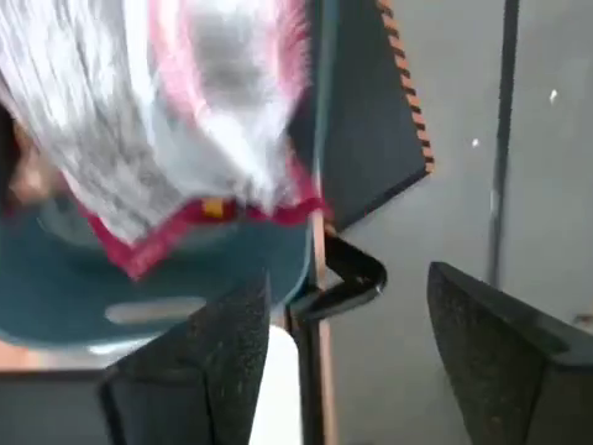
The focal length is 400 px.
camera range to the spot at x=174, y=29 (centimeters)	11.8
farther-by the spot at x=1, y=256 vs the spot at x=29, y=411 (centimeters)	13.1
farther item, the spot at x=221, y=122 vs the spot at x=163, y=324	spot at x=163, y=324
